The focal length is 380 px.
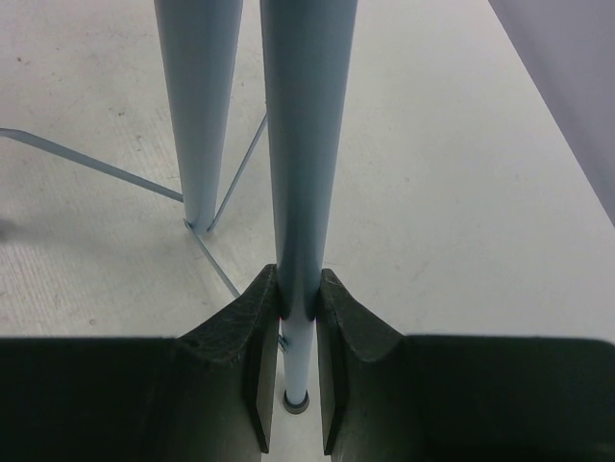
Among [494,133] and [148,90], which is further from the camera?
[494,133]

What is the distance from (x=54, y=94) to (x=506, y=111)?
0.432 m

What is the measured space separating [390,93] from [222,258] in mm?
230

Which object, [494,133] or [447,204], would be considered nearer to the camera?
[447,204]

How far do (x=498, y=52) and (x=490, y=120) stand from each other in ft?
0.298

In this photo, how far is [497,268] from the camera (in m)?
0.362

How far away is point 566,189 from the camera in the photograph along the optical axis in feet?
1.330

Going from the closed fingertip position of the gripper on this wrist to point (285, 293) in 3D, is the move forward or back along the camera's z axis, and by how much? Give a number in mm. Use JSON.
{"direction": "back", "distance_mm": 33}

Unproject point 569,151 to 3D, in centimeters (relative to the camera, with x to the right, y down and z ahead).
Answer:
(29.5, -8.7, 41.8)

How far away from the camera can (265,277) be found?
0.128 m

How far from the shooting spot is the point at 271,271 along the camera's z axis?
134 mm

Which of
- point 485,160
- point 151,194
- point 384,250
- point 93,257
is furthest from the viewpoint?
point 485,160

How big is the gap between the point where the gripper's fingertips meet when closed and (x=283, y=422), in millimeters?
186

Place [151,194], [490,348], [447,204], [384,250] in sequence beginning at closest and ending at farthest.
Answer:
[490,348], [151,194], [384,250], [447,204]

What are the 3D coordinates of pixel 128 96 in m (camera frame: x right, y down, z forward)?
(-0.145, -0.109, 0.308)

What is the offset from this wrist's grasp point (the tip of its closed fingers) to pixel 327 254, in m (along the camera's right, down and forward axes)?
(0.021, 0.002, 0.173)

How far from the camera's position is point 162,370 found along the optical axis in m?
0.032

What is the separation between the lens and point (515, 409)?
0.099 ft

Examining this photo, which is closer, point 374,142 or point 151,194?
point 151,194

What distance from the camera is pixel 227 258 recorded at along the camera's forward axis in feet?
0.984

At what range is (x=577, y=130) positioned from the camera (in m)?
0.430

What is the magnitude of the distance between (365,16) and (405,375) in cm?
42.6

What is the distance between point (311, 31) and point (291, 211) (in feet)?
0.127

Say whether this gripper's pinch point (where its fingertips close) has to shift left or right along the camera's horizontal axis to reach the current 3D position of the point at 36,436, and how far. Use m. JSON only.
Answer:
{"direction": "left", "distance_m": 0.018}

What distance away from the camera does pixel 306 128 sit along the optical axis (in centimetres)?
6.4

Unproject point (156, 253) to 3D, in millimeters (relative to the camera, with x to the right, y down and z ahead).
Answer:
(-114, 18, 287)

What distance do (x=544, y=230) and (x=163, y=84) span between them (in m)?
0.392
